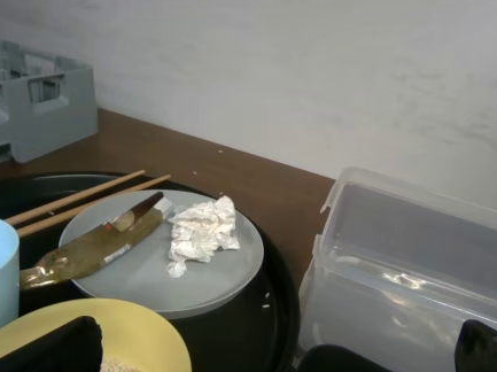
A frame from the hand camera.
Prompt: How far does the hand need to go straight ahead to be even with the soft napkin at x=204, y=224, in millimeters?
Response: It's 258 millimeters.

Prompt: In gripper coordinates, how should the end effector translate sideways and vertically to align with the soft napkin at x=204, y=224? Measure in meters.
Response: In the tool frame, pointing the fingers straight at the soft napkin at x=204, y=224 calls for a shift of 0.074 meters to the left and 0.105 meters down.

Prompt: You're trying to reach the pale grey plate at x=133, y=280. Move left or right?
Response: Left!

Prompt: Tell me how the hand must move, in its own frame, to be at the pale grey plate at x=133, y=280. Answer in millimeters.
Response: It's 126 millimeters to the left, 127 millimeters down and 193 millimeters forward in the gripper's frame.

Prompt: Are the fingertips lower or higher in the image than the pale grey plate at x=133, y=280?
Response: In the image, the fingertips appear lower than the pale grey plate at x=133, y=280.

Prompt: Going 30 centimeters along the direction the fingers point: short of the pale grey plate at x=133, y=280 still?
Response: nope

